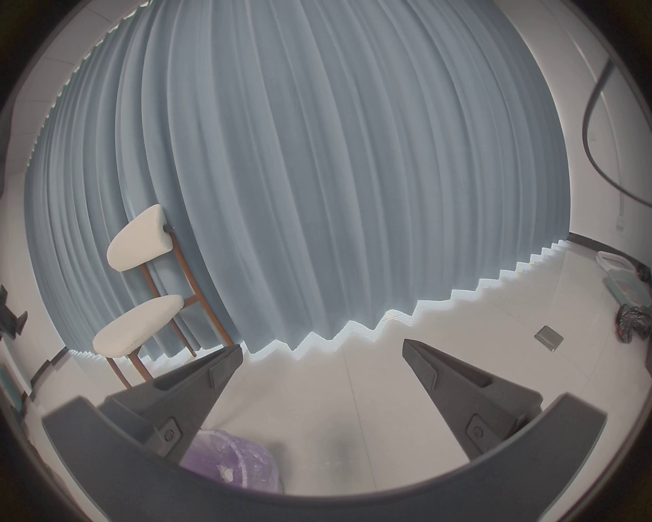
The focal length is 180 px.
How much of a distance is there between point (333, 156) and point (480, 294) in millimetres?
976

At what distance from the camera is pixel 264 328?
2.611ft

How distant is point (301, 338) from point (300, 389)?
242mm

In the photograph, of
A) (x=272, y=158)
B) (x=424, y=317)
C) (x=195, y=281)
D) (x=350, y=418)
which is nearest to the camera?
(x=350, y=418)

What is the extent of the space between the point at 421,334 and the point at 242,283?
31.42 inches

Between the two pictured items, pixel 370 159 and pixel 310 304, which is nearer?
pixel 370 159

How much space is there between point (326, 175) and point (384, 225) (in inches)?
11.74

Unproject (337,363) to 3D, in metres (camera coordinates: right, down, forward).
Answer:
(0.051, 0.414, 0.651)

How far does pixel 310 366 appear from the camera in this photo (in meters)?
0.667

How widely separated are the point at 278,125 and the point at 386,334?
931mm

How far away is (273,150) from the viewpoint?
0.517m

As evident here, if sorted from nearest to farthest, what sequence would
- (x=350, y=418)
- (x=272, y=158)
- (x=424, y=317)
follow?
(x=350, y=418), (x=272, y=158), (x=424, y=317)

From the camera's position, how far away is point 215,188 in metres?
0.597

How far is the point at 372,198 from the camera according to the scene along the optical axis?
2.070 feet

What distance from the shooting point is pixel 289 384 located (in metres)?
0.599

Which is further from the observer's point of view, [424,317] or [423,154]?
[424,317]

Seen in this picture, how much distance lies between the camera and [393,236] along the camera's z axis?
0.682 metres

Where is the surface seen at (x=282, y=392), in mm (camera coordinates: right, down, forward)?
(-164, 502, 567)

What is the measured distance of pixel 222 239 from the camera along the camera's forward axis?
0.642 m

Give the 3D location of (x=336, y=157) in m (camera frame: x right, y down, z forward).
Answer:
(0.038, -0.359, 0.556)

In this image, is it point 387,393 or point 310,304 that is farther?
point 310,304

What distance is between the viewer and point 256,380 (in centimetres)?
63.9

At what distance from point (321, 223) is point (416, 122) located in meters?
0.551
